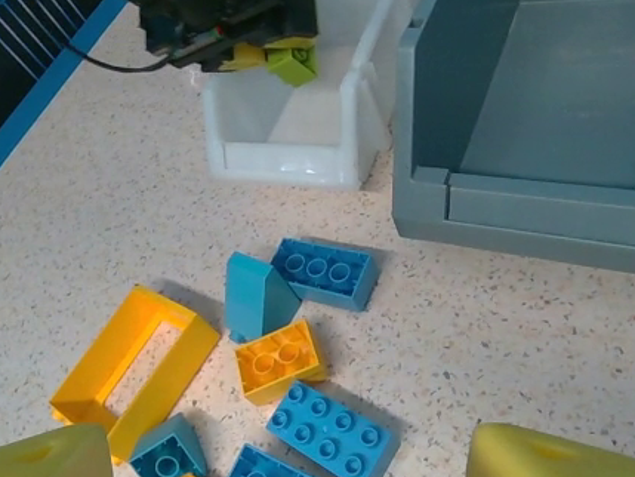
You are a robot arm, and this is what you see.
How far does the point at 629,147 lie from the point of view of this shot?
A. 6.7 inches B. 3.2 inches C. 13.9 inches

C

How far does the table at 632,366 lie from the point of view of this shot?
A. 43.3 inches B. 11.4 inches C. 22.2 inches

B

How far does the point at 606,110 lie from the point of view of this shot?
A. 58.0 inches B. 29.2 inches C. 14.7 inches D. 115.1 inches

C

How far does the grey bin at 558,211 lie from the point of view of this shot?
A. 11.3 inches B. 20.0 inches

A

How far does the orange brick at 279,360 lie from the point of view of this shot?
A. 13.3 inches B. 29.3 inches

A

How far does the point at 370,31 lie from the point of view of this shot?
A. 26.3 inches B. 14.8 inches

B

